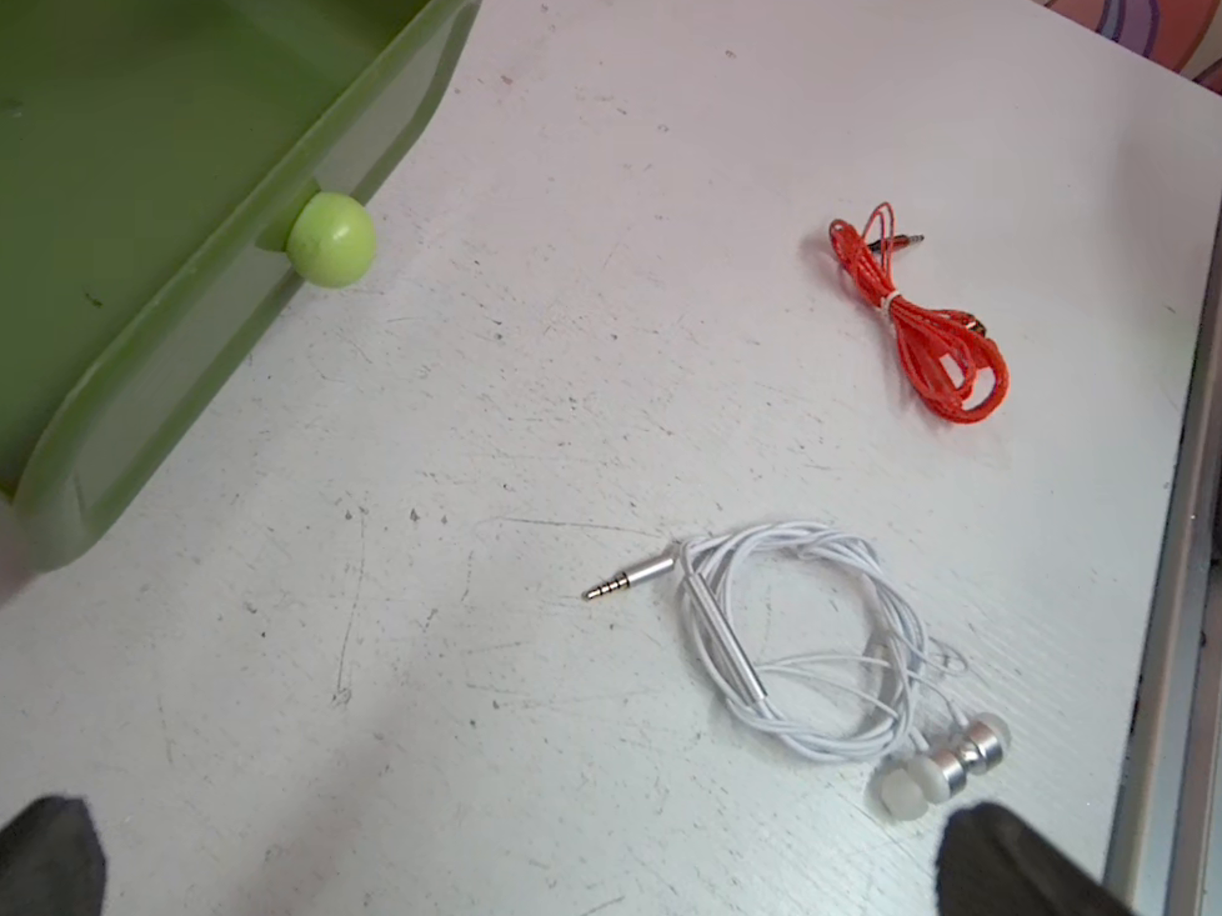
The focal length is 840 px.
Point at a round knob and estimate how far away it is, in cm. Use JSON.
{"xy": [329, 245], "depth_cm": 21.2}
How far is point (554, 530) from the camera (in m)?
0.27
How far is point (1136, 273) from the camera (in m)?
0.40
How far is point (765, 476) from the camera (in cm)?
29.6
